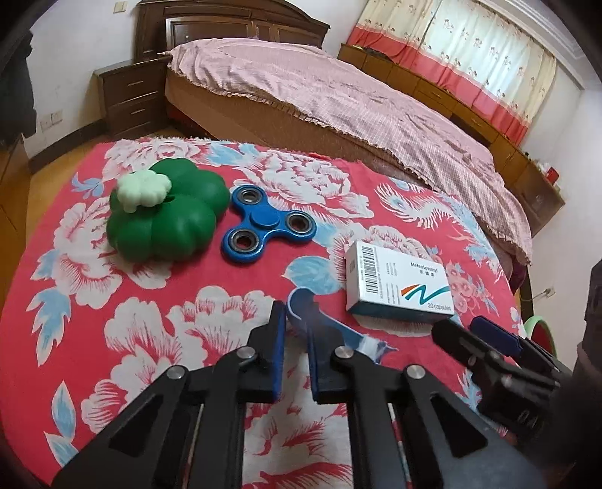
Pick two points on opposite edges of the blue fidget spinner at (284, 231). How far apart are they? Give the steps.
True span ≈ 5.2 cm
Edges: (241, 222), (311, 238)
Span in the image = √((311 − 241)² + (238 − 222)²) = 72 px
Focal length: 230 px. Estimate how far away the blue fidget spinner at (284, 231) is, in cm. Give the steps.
Distance = focal length × true span ÷ span in the image = 230 × 5.2 ÷ 72 = 16.6 cm
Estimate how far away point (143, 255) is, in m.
0.12
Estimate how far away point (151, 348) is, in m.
0.10
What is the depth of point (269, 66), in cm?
78.8
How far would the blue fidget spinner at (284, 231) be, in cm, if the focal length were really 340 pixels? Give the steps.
Distance = focal length × true span ÷ span in the image = 340 × 5.2 ÷ 72 = 24.6 cm
